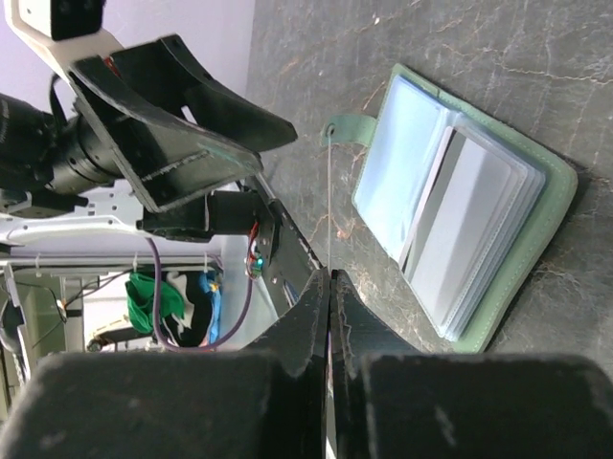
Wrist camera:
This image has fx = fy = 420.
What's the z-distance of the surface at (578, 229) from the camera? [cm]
Its depth is about 14.7 centimeters.
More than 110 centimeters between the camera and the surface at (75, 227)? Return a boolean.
False
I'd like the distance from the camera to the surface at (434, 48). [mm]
It's about 231 millimeters away.
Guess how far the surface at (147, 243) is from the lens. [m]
The surface at (147, 243) sits about 0.881 meters away.
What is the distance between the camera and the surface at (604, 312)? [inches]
The surface at (604, 312) sits about 5.4 inches away.
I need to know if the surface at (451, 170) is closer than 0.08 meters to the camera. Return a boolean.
False
